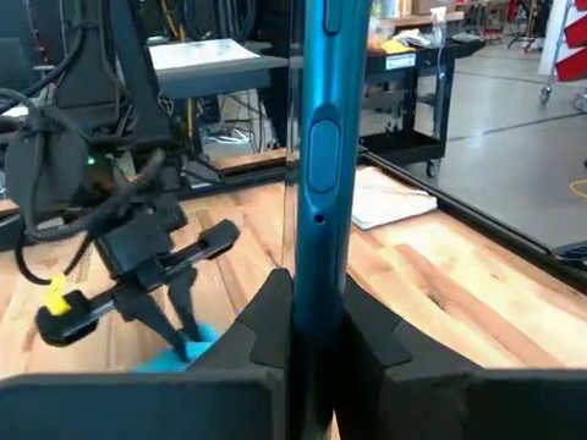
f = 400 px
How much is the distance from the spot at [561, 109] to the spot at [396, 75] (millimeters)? 2550 millimeters
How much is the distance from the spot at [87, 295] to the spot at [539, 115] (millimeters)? 4324 millimeters
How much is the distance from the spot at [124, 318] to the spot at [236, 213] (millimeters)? 342 millimeters
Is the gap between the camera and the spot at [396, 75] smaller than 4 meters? yes
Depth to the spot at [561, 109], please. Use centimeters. 397.5 centimeters
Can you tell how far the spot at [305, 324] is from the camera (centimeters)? 7.5 centimeters
